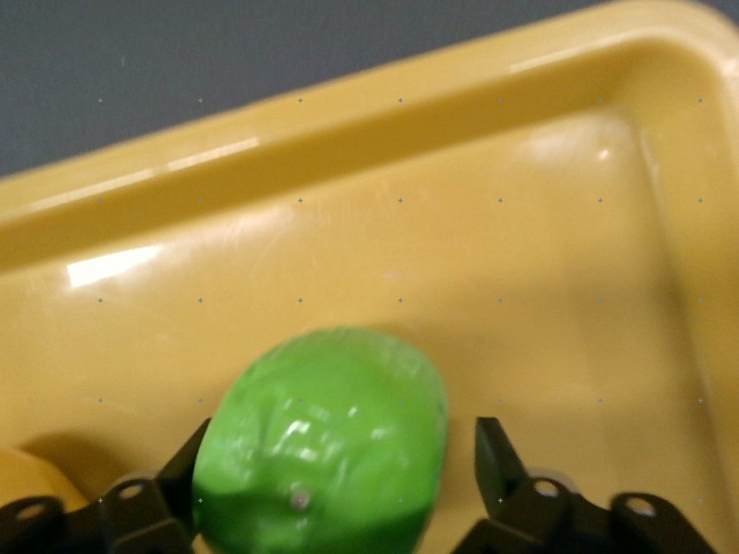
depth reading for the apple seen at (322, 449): 11 cm
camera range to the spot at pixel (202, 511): 11 cm
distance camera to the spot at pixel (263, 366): 12 cm
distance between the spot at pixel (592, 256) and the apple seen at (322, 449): 12 cm
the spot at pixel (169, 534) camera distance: 9 cm
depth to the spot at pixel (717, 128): 14 cm
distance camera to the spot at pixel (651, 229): 16 cm
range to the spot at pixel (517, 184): 17 cm
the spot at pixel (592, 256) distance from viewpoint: 17 cm
